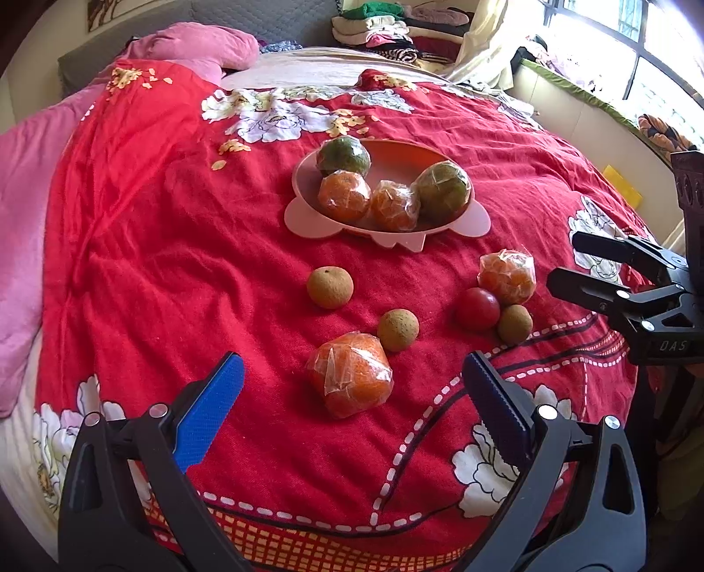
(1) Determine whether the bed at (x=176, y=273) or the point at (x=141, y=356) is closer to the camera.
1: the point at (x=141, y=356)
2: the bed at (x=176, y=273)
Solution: 1
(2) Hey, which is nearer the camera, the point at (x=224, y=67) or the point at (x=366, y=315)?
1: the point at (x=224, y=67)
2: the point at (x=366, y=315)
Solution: 2
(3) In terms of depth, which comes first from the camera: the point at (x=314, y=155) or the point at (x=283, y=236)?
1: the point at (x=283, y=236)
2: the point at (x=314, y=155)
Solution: 1
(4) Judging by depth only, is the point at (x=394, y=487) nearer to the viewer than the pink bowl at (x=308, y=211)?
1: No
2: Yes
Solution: 2
